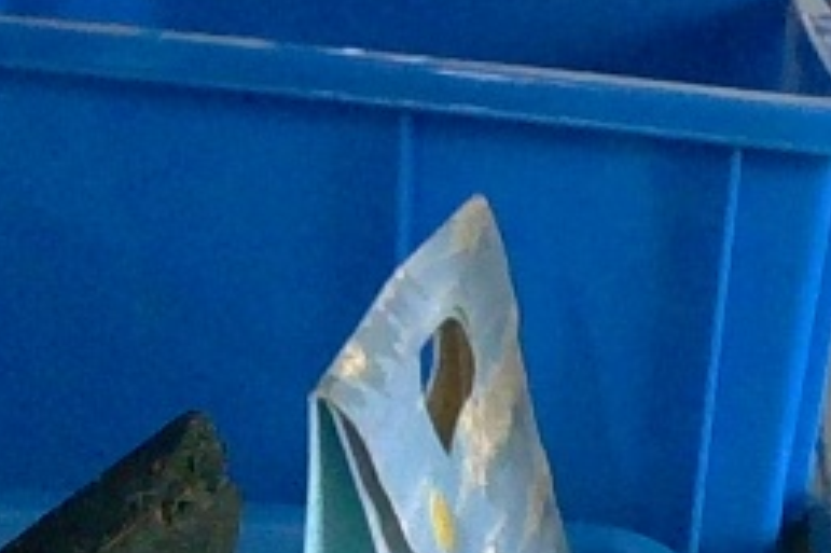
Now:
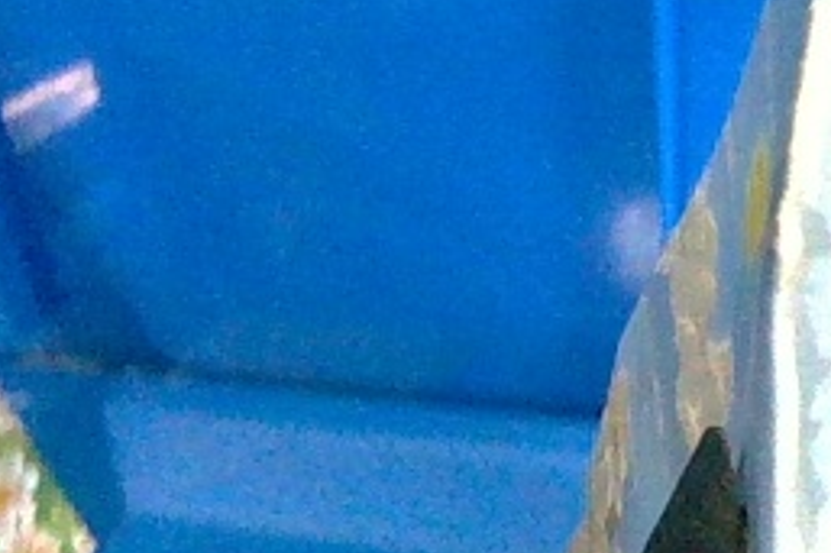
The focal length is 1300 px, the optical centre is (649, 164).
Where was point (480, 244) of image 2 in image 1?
[251, 357]
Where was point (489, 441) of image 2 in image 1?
hidden
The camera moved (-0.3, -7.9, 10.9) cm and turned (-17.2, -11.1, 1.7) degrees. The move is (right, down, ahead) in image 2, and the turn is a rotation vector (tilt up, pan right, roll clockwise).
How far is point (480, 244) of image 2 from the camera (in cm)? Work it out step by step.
In image 1: (251, 357)
Lens distortion: small
Without the rotation = (251, 357) rotated by (17.2, 11.1, -1.7) degrees = (516, -30)
Shift in y = -30 − 244 = -274 px
Pixels from centre = -30 − 164 = -194 px
Depth = (focal length × move down − pixels from centre × move ahead) ÷ shift = (1300 × (-7.9) − (-194) × 10.9) ÷ (-274) = (-10270 − (-2114.6)) ÷ (-274) = -8155.4 ÷ (-274) = 29.8 cm
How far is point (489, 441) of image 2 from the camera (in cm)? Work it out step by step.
In image 1: hidden, so can't triangulate
Depth ≈ 33.1 cm
